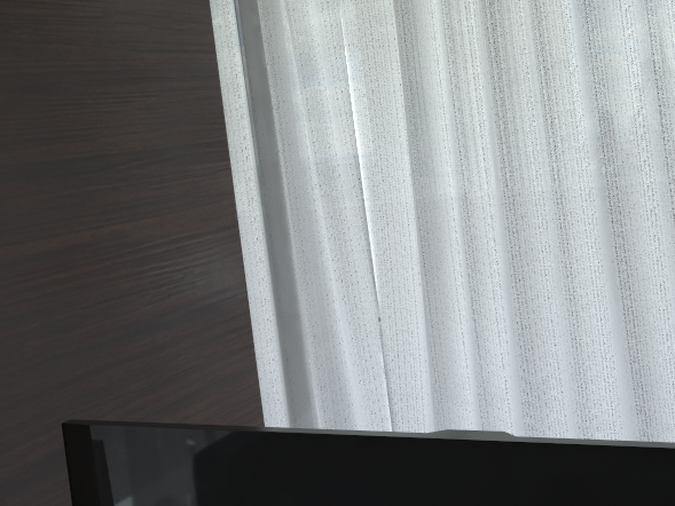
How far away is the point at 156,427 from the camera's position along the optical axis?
139cm

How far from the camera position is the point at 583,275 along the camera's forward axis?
8.16 feet

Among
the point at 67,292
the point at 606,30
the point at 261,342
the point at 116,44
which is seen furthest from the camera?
the point at 261,342

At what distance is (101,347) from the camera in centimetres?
169

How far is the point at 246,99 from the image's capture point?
288cm

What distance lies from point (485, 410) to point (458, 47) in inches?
36.4

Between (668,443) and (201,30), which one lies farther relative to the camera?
(201,30)

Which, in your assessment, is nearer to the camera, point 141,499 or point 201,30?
point 141,499

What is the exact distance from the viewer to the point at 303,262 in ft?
9.15

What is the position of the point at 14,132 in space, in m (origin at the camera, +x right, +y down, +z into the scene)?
(-0.50, -0.19, 1.54)

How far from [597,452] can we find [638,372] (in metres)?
1.37

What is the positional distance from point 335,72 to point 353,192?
327 mm

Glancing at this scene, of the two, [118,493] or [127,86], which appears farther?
[127,86]

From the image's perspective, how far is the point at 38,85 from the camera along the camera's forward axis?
158 cm

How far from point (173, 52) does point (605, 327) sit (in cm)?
127

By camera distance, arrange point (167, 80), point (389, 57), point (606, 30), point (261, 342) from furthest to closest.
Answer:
point (261, 342) → point (389, 57) → point (606, 30) → point (167, 80)

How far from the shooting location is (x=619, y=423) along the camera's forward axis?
2.53 metres

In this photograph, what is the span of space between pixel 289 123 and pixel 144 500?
1.51m

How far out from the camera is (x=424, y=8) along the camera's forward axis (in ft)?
8.37

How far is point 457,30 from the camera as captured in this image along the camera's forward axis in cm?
252

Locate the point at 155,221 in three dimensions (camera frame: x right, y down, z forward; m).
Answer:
(-0.33, -0.06, 1.82)

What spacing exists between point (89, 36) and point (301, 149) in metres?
1.15

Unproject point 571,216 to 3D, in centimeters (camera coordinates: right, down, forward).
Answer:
(56, -9, 246)
